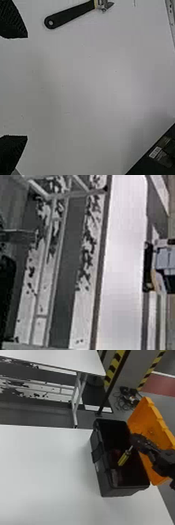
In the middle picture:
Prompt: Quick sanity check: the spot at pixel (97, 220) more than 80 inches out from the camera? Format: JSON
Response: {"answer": true}

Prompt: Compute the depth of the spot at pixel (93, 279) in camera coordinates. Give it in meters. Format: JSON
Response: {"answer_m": 2.888}

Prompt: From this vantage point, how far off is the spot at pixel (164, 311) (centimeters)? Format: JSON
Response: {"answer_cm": 599.1}

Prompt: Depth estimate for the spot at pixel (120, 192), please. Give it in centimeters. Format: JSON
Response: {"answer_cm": 138.9}

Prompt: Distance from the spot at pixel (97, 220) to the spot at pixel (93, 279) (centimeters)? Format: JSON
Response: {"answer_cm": 59.3}

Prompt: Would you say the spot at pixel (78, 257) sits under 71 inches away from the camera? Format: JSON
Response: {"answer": false}

